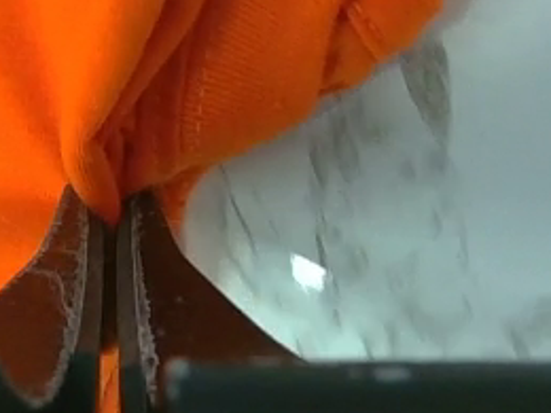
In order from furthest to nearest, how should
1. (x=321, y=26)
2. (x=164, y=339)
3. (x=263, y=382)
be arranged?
(x=321, y=26) → (x=164, y=339) → (x=263, y=382)

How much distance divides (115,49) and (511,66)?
5.6 centimetres

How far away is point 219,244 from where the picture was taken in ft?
0.51

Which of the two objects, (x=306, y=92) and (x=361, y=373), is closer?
(x=361, y=373)

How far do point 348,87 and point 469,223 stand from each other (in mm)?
27

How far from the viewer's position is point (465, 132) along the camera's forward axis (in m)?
0.13

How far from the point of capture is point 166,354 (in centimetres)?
7.9

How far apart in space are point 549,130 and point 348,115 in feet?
0.10

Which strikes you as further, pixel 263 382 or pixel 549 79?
pixel 549 79

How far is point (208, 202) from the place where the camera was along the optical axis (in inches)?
6.01

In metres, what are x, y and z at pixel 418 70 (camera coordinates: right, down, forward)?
(0.021, -0.020, 0.127)

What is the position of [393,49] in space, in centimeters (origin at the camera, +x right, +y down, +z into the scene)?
(1.7, -2.3, 12.3)

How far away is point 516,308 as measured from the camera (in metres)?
0.14

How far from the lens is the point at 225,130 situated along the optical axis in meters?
0.13

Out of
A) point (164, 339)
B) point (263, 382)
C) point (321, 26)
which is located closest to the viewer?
point (263, 382)

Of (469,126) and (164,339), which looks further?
(469,126)

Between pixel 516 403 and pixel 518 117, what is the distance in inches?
3.64

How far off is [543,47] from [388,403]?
93 mm

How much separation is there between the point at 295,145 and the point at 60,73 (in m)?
0.04

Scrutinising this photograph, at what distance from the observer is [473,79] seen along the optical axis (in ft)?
0.41

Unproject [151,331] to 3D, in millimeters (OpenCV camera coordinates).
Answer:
(-13, 13, 86)

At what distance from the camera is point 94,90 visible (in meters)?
0.12

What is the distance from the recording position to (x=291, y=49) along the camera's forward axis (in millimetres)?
121
